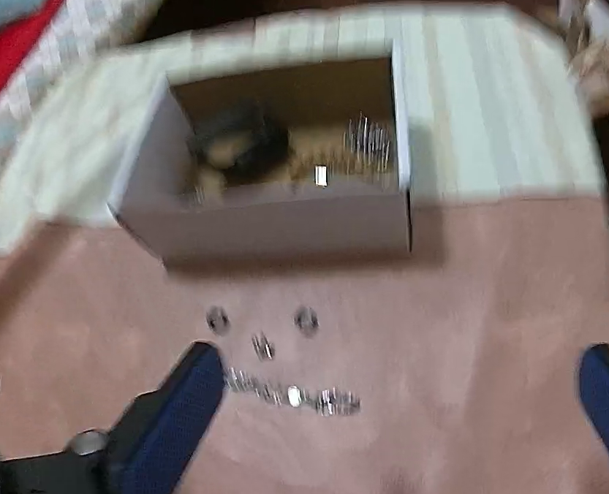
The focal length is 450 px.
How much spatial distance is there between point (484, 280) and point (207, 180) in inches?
8.54

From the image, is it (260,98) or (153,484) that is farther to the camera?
(260,98)

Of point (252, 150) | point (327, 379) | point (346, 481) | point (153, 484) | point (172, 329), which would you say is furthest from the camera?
point (252, 150)

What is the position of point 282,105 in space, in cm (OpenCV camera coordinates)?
(-1.9, -10.5, 32.9)

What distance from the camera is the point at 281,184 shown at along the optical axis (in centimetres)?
32.5

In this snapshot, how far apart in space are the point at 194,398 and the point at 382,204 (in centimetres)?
16.2

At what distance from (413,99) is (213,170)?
0.169 meters

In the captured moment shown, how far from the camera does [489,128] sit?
0.308 m

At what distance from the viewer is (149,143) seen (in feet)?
0.969

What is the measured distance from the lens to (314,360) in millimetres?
258

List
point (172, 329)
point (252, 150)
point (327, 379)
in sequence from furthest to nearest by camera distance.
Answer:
point (252, 150) > point (172, 329) > point (327, 379)

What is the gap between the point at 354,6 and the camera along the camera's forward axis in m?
1.200

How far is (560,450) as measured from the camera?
7.68 inches

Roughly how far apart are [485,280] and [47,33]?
2.229 feet

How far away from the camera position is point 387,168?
30.7cm

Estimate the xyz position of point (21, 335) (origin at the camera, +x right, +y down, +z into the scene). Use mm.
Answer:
(-241, 75, 319)

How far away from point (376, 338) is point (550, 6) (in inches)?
50.36

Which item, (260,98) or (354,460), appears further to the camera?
(260,98)

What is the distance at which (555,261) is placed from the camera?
24.7cm

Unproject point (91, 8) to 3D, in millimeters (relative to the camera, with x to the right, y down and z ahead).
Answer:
(-358, -358, 582)

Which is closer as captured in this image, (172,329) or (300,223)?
(300,223)

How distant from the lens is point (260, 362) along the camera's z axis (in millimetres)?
265

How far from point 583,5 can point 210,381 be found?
946mm
